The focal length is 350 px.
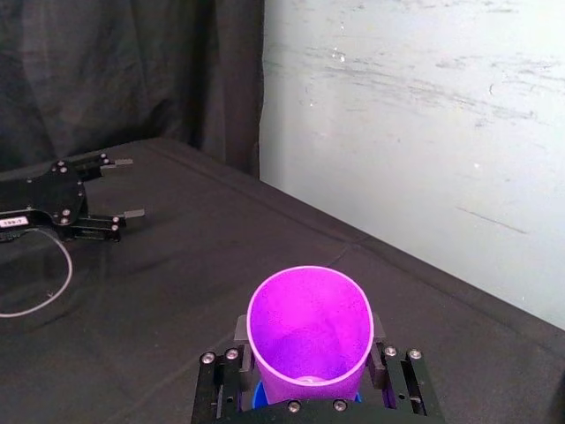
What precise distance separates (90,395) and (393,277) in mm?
326

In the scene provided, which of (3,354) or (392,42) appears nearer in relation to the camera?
(3,354)

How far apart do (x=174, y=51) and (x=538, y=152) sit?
0.687 m

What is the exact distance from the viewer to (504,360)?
1.043 ft

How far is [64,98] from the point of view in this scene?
659 millimetres

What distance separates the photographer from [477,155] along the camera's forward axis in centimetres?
59.1

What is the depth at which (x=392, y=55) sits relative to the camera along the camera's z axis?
641 mm

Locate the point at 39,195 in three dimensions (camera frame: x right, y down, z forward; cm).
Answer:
(-22.8, -2.0, 31.8)

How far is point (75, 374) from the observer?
30.1 cm

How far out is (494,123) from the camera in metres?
0.555

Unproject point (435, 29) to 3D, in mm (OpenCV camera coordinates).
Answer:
(248, -312, 572)

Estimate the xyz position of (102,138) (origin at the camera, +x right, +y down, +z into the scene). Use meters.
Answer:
(-0.388, -0.168, 0.732)

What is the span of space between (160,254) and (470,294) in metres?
0.375

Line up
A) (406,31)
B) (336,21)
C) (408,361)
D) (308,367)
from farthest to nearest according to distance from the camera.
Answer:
(336,21), (406,31), (308,367), (408,361)

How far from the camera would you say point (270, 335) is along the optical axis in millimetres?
181

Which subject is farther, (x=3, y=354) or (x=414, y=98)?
(x=414, y=98)

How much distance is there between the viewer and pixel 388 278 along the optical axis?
0.411 m

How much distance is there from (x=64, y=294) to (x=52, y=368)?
3.91 inches

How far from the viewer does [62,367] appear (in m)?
0.307

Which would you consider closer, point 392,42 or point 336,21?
point 392,42

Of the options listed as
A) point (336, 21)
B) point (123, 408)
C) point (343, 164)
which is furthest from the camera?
point (343, 164)

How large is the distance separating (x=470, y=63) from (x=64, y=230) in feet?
1.995

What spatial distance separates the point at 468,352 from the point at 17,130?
80.9cm
